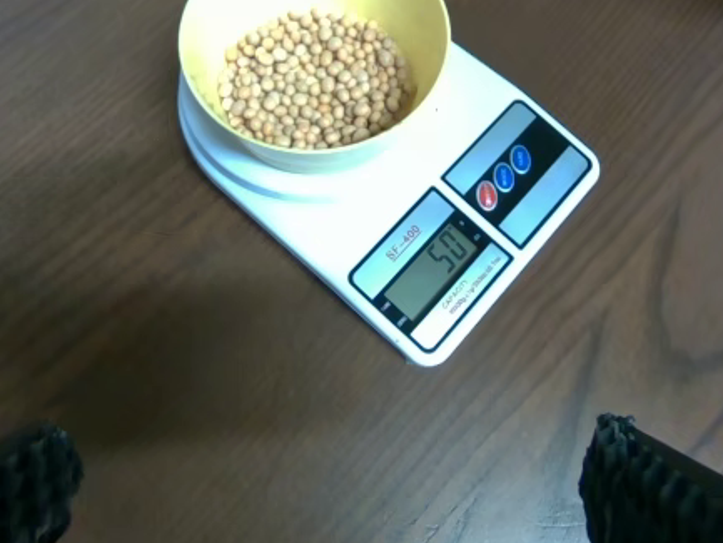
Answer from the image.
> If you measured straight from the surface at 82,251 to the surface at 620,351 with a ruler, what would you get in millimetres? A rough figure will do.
284 millimetres
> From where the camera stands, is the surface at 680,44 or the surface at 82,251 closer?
The surface at 82,251
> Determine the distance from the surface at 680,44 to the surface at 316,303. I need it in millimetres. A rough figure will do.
281 millimetres
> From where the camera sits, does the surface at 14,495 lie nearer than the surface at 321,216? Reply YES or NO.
YES
